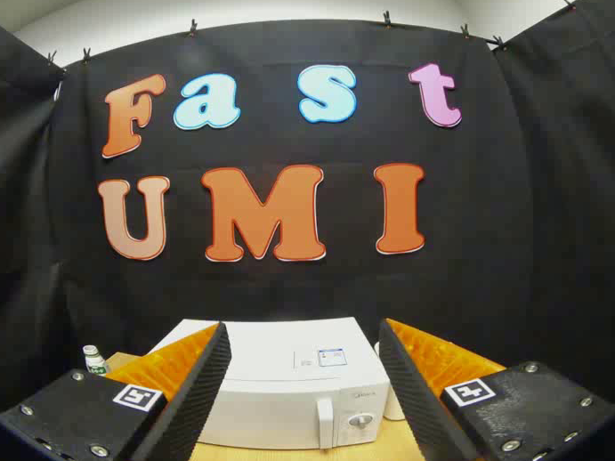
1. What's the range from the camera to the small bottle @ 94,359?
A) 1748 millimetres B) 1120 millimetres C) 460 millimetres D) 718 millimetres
C
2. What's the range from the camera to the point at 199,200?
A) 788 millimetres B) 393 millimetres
A
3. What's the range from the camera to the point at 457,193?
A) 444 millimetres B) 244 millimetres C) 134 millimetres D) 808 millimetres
D
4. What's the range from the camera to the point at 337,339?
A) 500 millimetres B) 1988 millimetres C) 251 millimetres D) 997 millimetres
A
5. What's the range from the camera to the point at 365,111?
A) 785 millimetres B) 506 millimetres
A
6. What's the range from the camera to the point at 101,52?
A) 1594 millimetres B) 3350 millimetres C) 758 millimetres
C
